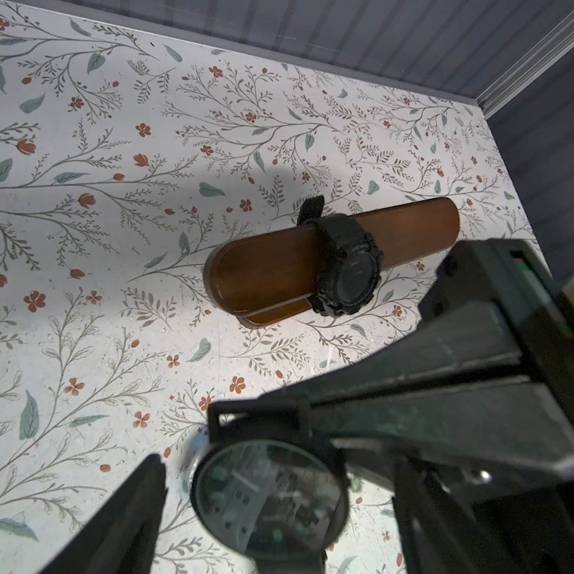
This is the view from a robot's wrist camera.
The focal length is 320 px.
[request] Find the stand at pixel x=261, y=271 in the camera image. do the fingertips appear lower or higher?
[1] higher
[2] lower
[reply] 2
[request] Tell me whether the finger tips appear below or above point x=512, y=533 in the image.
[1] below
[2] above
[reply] 2
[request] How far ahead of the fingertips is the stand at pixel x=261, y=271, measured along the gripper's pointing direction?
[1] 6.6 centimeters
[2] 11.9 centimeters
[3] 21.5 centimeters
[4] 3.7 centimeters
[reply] 2
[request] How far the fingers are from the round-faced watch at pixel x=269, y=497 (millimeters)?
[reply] 13 millimeters
